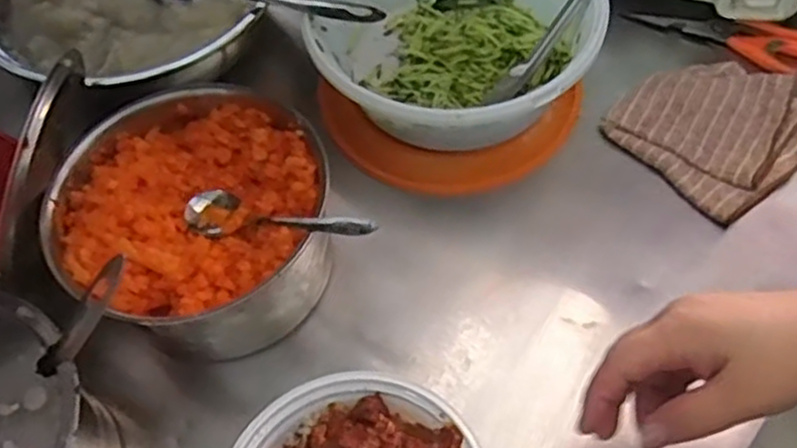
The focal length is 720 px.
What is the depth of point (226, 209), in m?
0.475
